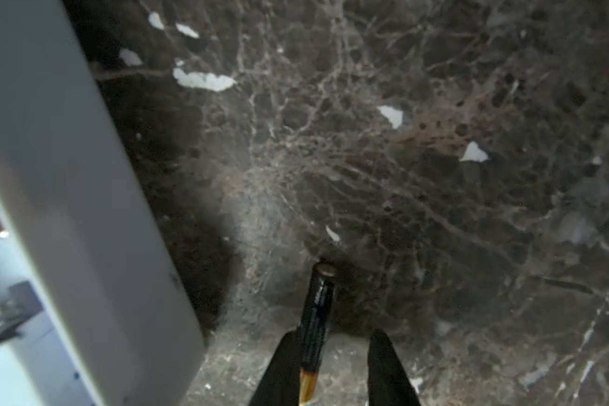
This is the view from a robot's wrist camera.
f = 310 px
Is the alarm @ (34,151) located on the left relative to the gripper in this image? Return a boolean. True
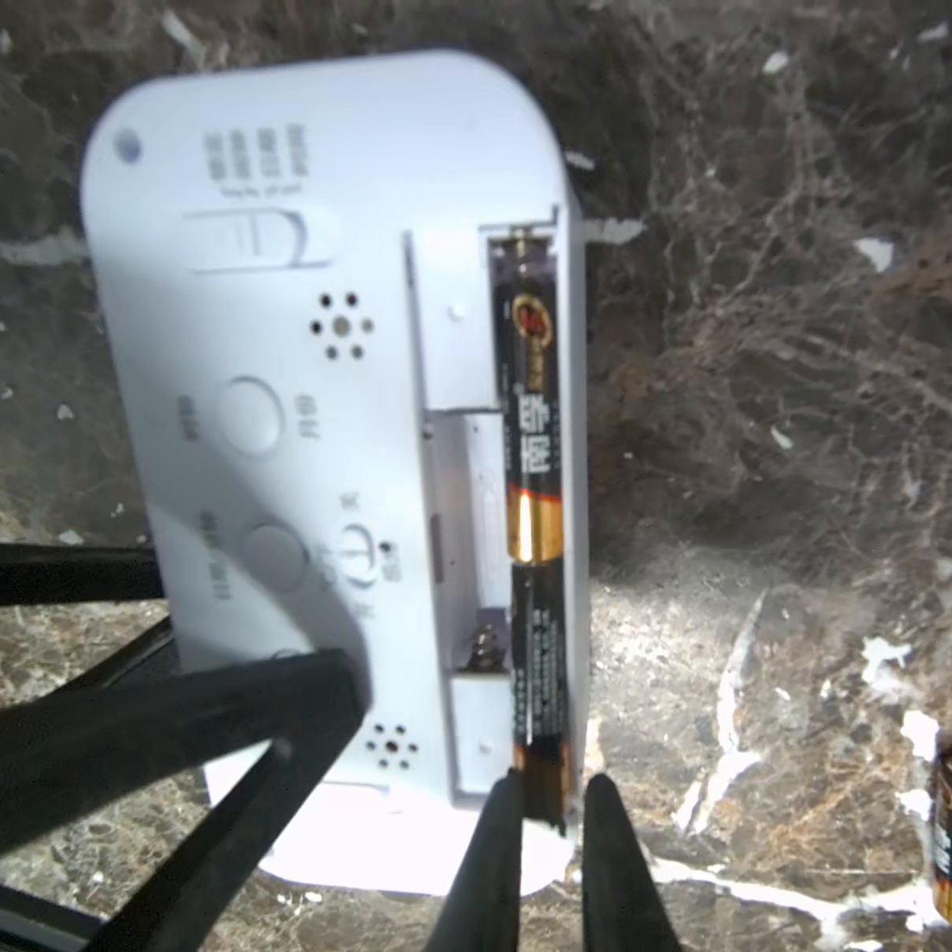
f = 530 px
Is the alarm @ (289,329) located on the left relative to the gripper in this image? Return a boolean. True
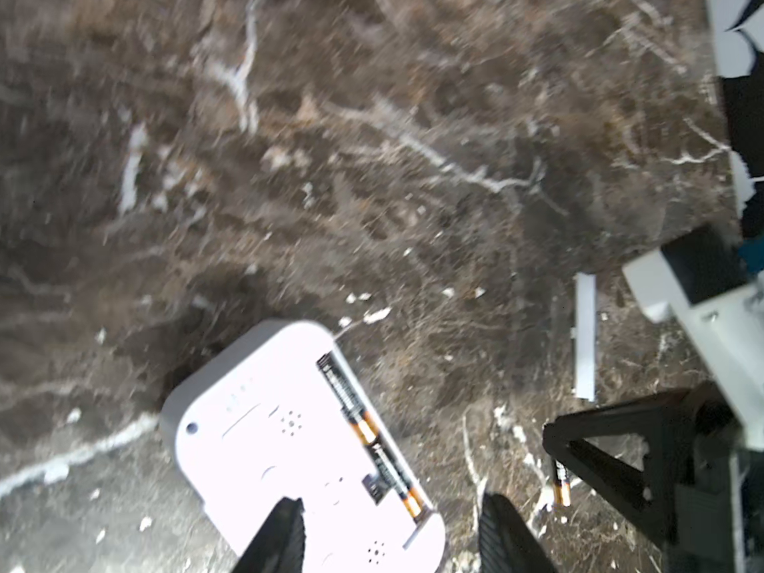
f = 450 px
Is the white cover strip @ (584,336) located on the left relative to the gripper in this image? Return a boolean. False
